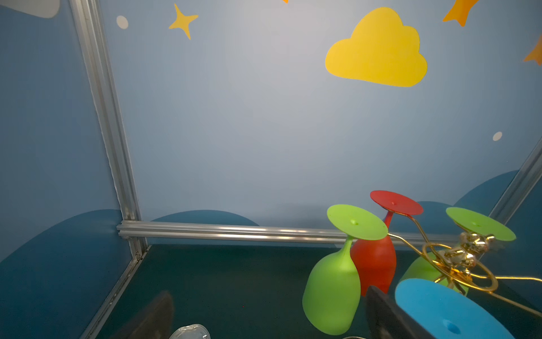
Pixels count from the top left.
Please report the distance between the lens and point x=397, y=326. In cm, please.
6.5 centimetres
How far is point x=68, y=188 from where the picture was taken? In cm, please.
35.9 centimetres
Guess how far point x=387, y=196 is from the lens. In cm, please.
31.6 centimetres
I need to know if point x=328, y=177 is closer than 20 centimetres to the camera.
nope
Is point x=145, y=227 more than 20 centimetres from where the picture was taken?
yep
